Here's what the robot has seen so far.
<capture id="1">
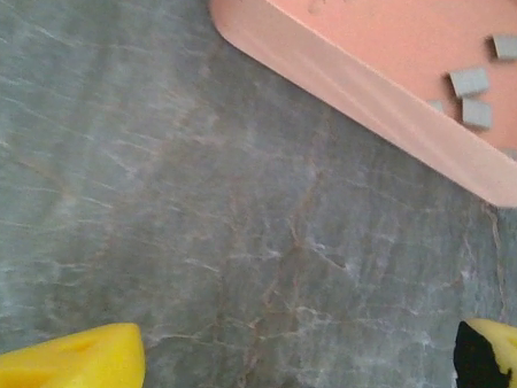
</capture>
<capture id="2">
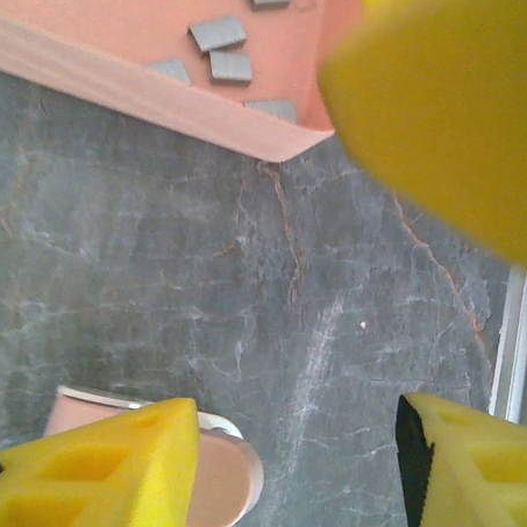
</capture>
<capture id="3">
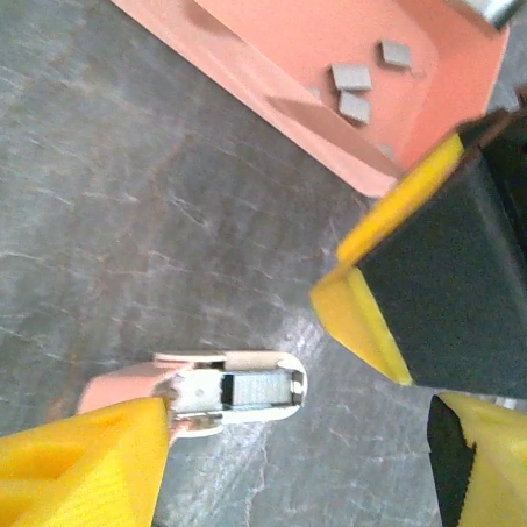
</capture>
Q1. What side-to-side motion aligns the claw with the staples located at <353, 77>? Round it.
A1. Right by 3 centimeters

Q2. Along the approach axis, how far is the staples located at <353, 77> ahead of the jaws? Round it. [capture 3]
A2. Around 18 centimeters

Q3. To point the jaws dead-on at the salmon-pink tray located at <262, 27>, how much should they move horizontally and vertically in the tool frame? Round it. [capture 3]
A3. Left by 2 centimeters, up by 7 centimeters

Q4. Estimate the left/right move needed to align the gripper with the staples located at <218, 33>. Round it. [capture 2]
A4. Left by 3 centimeters

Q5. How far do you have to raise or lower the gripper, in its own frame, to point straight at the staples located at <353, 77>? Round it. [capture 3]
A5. Up by 5 centimeters

